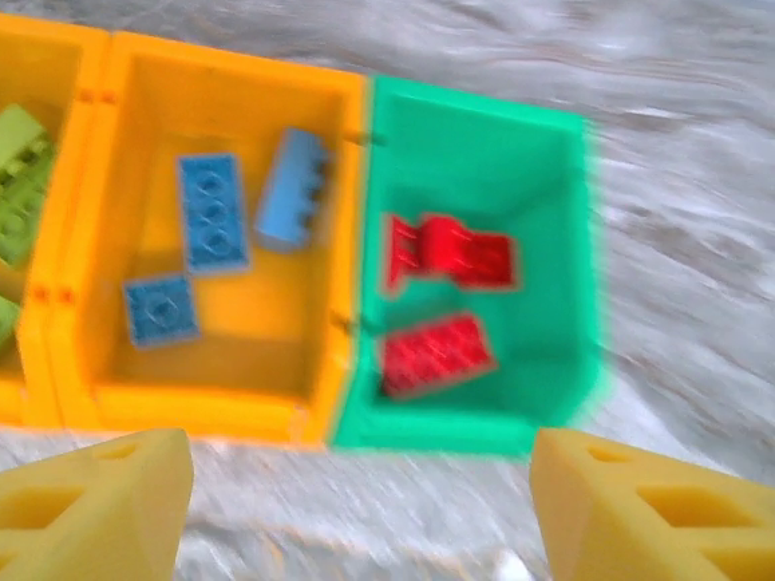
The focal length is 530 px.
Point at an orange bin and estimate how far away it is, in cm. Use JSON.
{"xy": [264, 372], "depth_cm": 28.6}
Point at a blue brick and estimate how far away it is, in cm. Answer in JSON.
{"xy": [288, 205], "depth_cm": 27.8}
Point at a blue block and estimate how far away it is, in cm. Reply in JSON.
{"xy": [210, 189], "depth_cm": 28.3}
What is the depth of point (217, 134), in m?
0.30
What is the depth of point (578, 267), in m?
0.26
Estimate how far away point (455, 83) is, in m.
0.36
